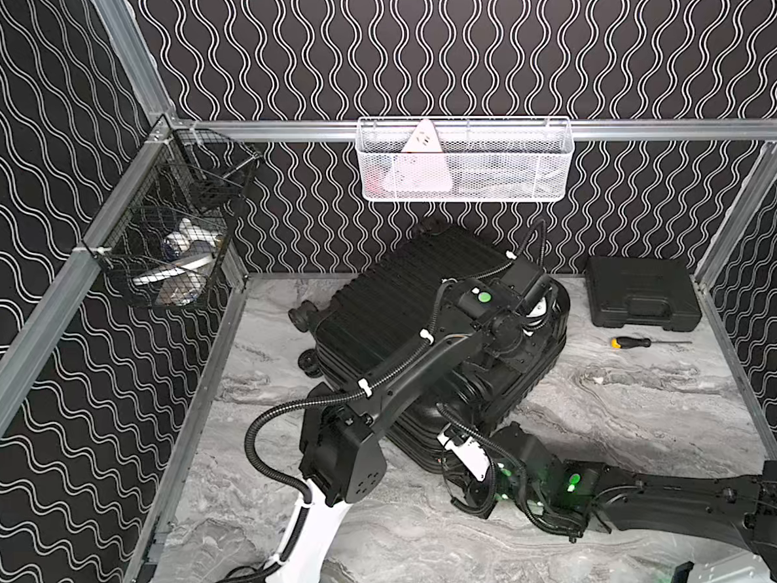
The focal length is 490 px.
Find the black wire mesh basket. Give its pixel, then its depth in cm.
(166, 242), 85.5 cm
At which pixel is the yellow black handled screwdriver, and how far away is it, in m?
(618, 342), 1.077 m
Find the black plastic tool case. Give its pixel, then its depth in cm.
(652, 292), 112.6 cm
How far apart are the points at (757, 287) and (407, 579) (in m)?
0.928
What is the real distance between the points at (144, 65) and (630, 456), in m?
1.120
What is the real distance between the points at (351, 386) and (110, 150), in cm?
63.1
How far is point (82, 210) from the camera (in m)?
0.731
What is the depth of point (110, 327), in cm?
79.9
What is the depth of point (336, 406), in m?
0.567
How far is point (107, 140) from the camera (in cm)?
79.2
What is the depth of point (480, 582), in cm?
79.5
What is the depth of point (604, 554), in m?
0.825
